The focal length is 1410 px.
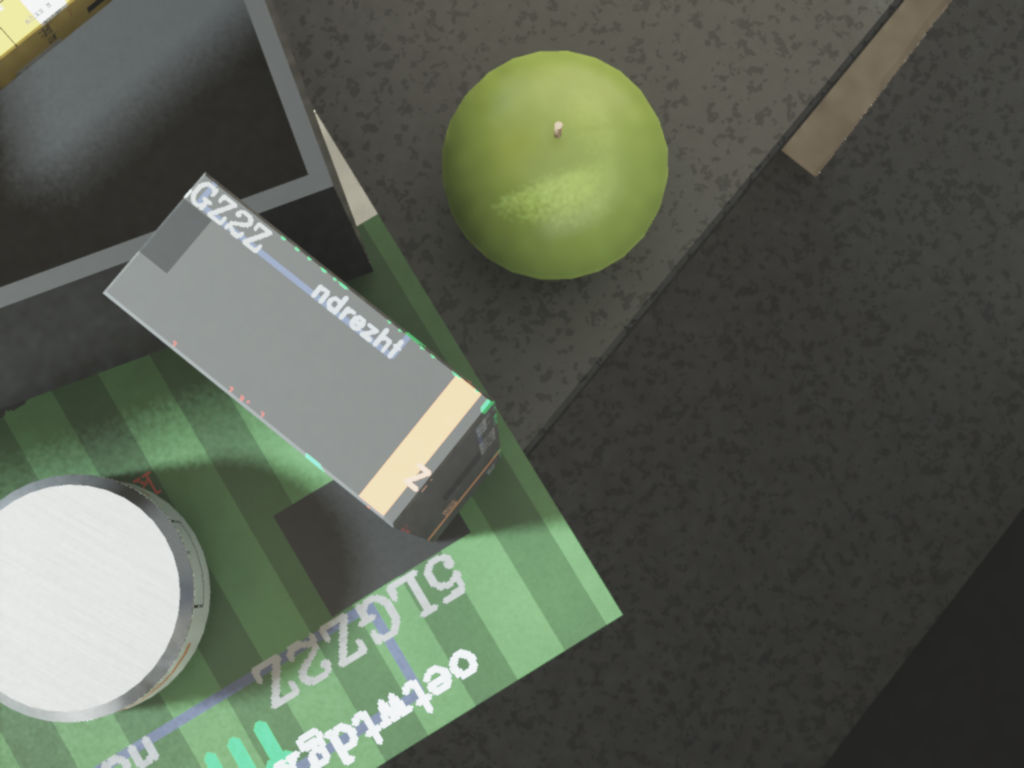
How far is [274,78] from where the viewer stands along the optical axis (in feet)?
1.382

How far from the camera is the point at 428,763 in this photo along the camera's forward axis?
1.181 meters

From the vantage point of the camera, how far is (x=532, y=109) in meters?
0.469

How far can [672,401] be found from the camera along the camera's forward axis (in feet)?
4.005

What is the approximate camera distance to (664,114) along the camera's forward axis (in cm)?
54.4

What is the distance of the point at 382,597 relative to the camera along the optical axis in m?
0.520

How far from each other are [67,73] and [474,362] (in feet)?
0.632

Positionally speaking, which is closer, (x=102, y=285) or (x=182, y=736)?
(x=102, y=285)

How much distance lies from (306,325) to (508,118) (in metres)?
0.149

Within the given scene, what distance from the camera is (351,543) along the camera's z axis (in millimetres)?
522

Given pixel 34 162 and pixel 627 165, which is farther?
pixel 34 162

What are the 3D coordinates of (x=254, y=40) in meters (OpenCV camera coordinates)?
(-0.099, -0.133, 0.545)

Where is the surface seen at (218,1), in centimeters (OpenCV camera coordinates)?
(-11.4, -14.8, 54.7)

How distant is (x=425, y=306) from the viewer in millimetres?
534

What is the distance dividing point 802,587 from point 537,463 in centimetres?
24.8

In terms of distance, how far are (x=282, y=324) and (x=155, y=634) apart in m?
0.179

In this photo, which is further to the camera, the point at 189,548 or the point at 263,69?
the point at 263,69

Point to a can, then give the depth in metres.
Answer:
(95,597), 0.485 metres
